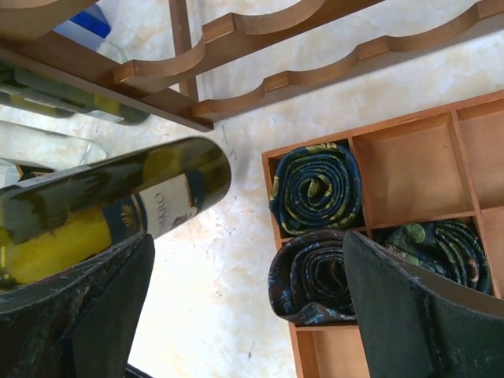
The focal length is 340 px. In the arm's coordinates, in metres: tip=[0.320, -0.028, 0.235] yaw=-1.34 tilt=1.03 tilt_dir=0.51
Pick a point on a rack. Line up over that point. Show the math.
Rack: pixel (479, 161)
Going straight down, the gripper lands at: (323, 231)
Gap right in the image ≈ 0.122 m
Gap up in the image ≈ 0.062 m
Image right, in the arm's axes = (cos(yaw), sin(yaw)) = (cos(-1.34), sin(-1.34)) = (0.229, -0.973)
Image up, in the arm's axes = (-sin(yaw), cos(yaw)) = (0.973, 0.229)
Move = gap right × image right + gap up × image up = 0.122 × (0.229, -0.973) + 0.062 × (0.973, 0.229) = (0.088, -0.105) m
Target = tip + move = (0.320, -0.028) + (0.088, -0.105) = (0.408, -0.133) m
Length of the move = √(0.088² + (-0.105)²) = 0.137 m
Lined up already (within 0.02 m)? 0.137 ≥ 0.02, so no
